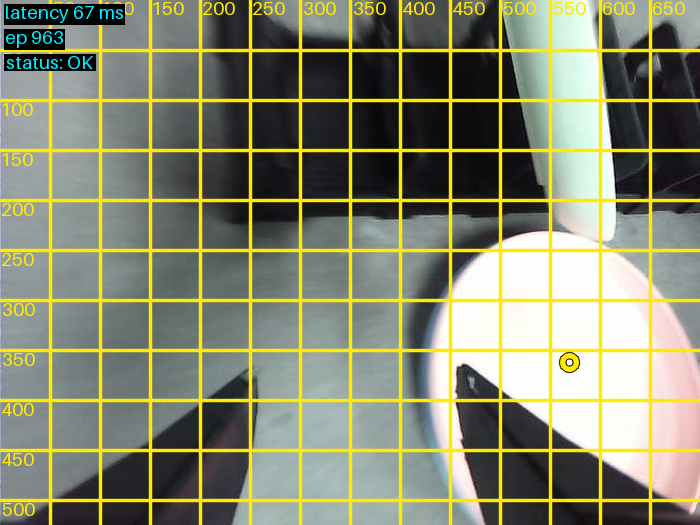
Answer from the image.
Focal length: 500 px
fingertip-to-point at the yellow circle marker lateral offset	right: 0.141 m
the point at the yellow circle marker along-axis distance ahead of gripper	0.187 m
